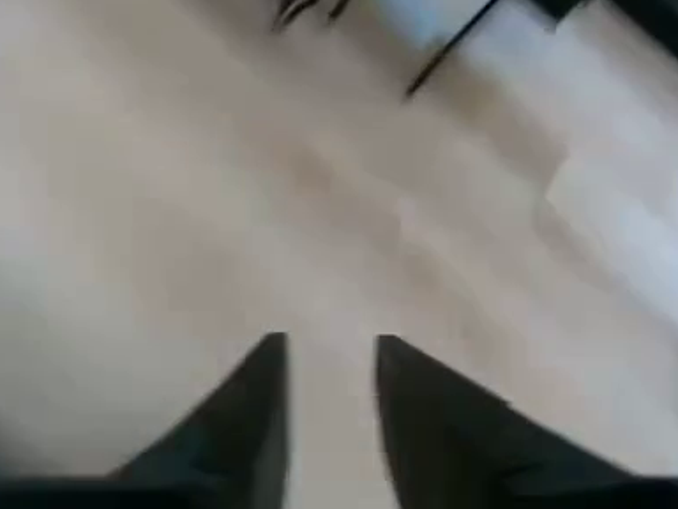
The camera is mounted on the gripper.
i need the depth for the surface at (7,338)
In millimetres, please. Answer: The range from the camera to the surface at (7,338) is 136 mm.
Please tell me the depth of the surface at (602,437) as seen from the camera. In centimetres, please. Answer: The estimated depth of the surface at (602,437) from the camera is 20.1 cm.
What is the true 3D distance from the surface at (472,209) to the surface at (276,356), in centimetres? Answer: Between the surface at (472,209) and the surface at (276,356), the distance is 14.1 cm.
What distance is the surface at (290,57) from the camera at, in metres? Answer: The surface at (290,57) is at a depth of 0.208 m.
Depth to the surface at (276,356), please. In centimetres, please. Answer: The camera sees the surface at (276,356) at a depth of 9.2 cm.
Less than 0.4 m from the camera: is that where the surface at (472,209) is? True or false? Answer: true
